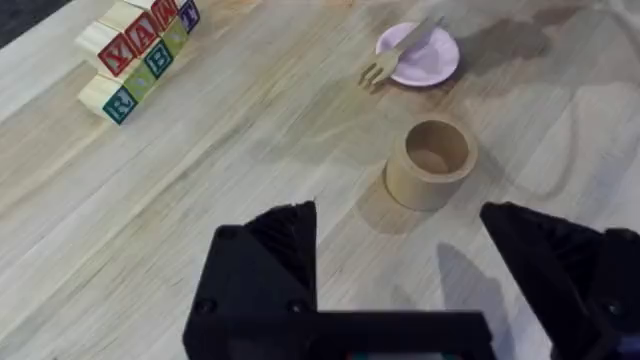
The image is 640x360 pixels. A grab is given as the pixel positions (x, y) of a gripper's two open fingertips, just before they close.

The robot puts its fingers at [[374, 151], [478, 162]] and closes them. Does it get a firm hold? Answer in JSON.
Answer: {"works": true}

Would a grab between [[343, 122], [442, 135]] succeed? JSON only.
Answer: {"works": false, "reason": "finger_hits_object"}

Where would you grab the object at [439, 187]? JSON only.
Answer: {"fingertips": [[380, 145], [474, 188]]}

